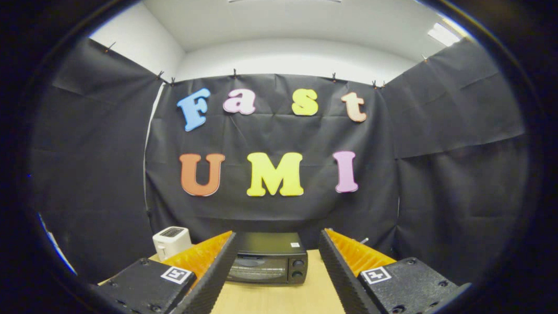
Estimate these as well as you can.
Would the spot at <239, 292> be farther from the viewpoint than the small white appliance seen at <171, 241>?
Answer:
No.
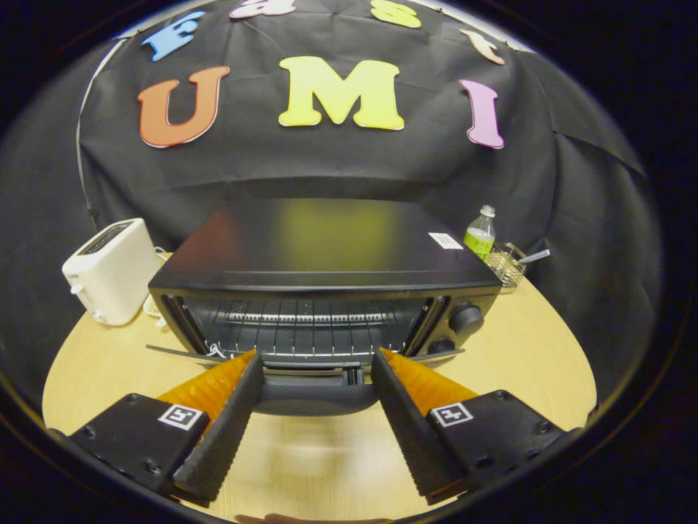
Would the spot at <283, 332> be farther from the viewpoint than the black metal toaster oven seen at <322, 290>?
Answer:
Yes.
